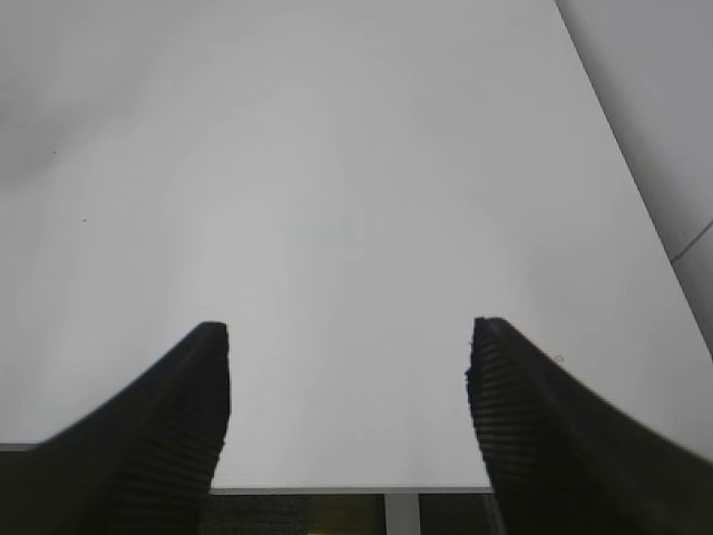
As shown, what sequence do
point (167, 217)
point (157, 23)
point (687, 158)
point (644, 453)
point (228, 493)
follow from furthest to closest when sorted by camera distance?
point (157, 23)
point (687, 158)
point (167, 217)
point (228, 493)
point (644, 453)

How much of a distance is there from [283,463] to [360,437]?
0.049m

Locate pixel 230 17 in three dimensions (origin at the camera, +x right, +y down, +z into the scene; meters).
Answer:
(-0.138, -0.246, 0.589)

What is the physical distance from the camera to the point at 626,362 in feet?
1.290

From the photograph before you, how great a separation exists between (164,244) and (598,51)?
50.6 centimetres

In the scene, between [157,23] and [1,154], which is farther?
[157,23]

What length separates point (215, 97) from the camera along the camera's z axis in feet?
1.682

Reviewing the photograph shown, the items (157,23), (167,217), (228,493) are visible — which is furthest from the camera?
(157,23)

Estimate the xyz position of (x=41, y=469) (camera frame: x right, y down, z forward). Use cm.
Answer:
(-3.9, 2.8, 6.8)

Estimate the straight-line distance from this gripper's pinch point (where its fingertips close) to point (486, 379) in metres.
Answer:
0.029

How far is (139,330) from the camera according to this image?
1.214ft

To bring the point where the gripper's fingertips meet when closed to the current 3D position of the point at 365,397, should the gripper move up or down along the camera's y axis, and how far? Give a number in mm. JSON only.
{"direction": "down", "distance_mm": 73}

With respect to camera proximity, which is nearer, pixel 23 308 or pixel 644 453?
pixel 644 453

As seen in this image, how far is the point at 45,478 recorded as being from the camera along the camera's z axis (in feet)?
0.217

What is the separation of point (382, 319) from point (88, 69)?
1.225 ft

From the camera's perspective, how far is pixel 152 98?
19.83 inches

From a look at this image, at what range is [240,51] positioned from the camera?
557 millimetres

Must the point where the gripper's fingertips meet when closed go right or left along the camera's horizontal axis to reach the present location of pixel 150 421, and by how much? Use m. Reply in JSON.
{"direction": "left", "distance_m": 0.029}

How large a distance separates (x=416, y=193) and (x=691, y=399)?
252mm

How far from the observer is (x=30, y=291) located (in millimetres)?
384

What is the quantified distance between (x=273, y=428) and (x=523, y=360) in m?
0.273

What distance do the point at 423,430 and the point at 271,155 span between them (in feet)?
0.862

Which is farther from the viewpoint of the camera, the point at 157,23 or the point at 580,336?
the point at 157,23

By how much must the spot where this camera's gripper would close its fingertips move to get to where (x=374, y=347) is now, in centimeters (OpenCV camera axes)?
(1.2, 4.4, 25.9)

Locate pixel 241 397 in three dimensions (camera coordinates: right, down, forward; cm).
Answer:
(-7.5, 9.6, 35.0)

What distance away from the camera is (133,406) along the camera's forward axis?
0.084m

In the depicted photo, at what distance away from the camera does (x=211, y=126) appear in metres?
0.489
